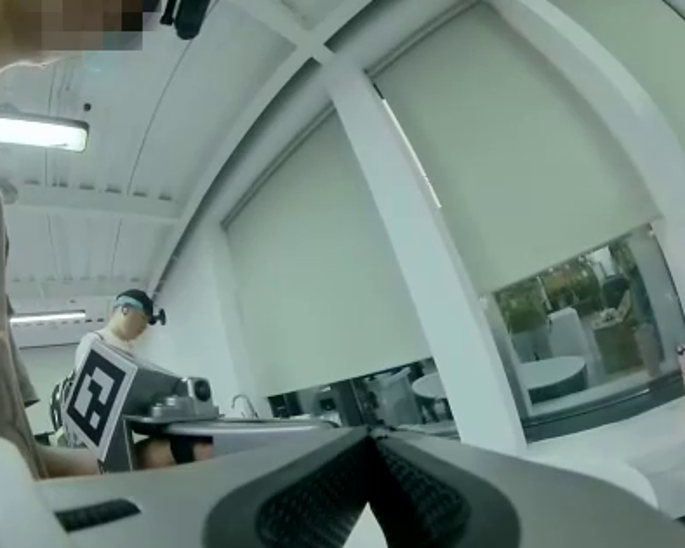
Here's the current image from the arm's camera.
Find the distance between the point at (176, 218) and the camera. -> 2.289 m
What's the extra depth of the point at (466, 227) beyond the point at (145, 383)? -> 0.868 m
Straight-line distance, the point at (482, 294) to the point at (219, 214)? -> 2.147 m
